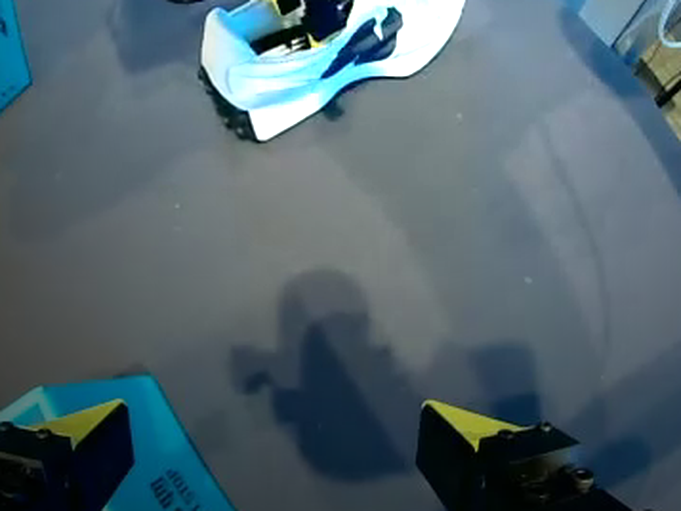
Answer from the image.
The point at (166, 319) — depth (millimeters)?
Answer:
317 millimetres
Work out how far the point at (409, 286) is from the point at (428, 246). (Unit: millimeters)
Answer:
37 millimetres
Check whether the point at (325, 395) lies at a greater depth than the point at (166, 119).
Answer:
no
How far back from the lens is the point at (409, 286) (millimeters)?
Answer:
325 millimetres
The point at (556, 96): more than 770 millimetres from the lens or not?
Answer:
no
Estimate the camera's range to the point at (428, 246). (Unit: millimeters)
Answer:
331 millimetres
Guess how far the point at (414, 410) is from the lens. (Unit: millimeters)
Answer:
304 millimetres
